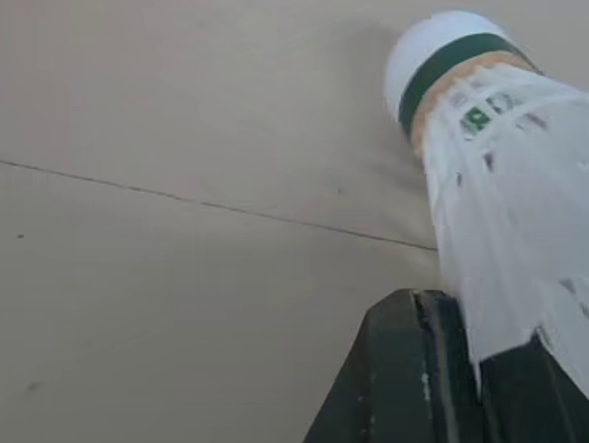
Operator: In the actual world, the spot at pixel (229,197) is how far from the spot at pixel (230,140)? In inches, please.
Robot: 0.5
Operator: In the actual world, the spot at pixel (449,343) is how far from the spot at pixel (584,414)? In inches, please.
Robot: 0.6
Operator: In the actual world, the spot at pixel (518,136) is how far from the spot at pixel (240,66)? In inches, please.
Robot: 2.6
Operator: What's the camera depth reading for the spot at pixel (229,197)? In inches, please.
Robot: 4.8
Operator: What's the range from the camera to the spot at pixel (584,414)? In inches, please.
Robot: 2.4
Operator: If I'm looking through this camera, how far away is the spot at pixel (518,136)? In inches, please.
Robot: 3.9
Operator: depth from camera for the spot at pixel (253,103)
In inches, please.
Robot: 5.4
